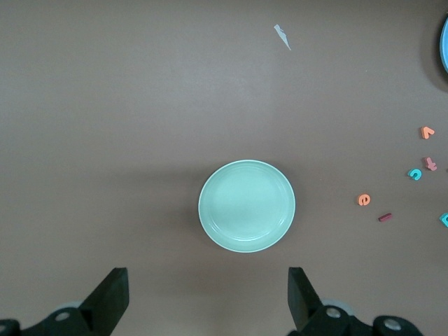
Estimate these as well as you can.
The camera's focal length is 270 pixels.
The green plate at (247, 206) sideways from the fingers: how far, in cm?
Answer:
Right: 5.3cm
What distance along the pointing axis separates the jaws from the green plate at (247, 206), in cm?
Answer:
About 40.5cm
